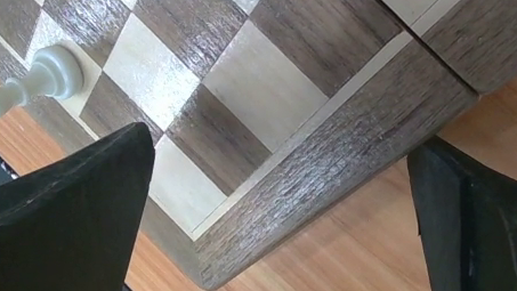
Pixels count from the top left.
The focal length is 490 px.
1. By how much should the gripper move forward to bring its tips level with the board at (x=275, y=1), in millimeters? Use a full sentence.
Depth-wise, along the approach, the board at (x=275, y=1) lies in front of the fingers by 13 millimeters.
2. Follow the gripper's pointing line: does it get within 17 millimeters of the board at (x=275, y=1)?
no
